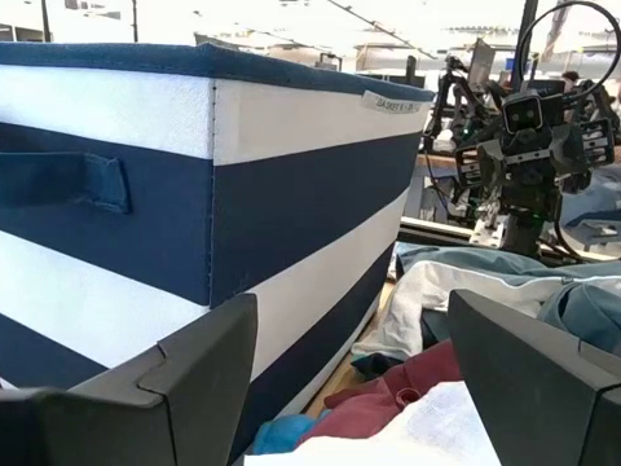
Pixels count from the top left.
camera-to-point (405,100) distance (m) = 0.332
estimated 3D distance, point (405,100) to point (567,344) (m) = 0.290
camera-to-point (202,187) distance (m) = 0.159
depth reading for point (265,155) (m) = 0.180
